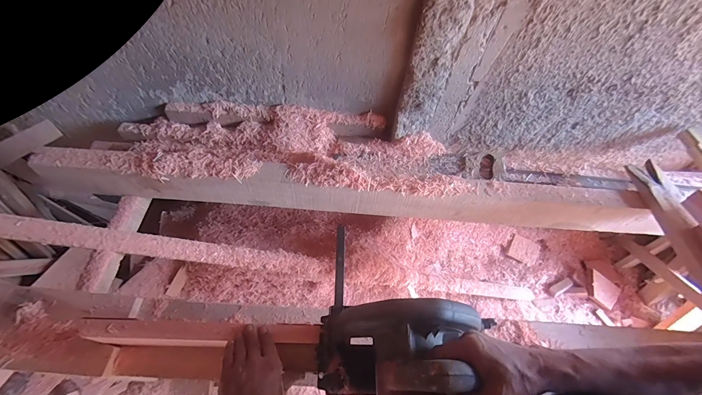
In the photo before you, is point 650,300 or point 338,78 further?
point 650,300

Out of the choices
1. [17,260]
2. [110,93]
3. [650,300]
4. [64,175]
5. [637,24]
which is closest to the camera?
[637,24]

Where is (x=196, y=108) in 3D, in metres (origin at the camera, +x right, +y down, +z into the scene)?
(-0.462, -0.267, 0.908)

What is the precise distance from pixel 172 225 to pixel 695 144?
175.3 centimetres

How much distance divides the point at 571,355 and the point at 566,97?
780mm

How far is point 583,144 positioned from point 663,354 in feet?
2.909

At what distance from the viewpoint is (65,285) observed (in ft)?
3.276

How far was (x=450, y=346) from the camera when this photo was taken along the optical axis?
0.354 m

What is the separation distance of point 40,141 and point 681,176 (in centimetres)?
201.5

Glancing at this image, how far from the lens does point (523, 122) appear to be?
3.061ft

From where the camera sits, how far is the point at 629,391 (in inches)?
12.65

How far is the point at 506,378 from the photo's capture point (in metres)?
0.328

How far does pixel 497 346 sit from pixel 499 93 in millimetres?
716

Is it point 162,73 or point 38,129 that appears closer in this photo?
point 162,73

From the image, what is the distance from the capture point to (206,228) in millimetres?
1089

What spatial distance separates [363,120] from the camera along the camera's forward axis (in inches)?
36.70

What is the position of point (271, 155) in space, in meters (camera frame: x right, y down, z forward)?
(-0.224, -0.118, 0.855)

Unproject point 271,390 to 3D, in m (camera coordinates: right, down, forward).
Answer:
(-0.106, 0.255, 0.401)

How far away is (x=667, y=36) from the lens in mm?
716

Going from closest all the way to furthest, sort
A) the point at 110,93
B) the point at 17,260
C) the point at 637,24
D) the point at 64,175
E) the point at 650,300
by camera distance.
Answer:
1. the point at 637,24
2. the point at 64,175
3. the point at 110,93
4. the point at 17,260
5. the point at 650,300

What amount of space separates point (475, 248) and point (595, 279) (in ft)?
1.706

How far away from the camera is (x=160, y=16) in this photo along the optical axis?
70.3 centimetres

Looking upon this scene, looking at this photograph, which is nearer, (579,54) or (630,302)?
(579,54)
